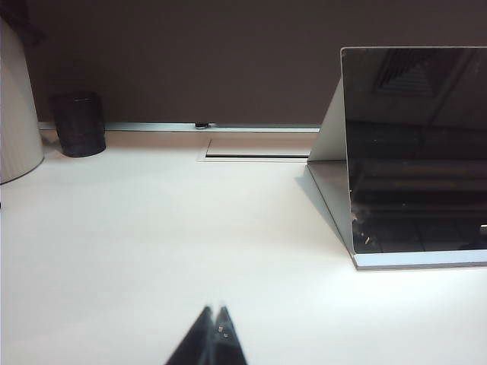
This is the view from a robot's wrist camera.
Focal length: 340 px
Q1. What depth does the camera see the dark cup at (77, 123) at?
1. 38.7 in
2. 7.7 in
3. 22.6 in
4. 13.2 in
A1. 3

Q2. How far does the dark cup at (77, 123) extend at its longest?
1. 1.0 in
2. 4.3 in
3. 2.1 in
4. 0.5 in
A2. 2

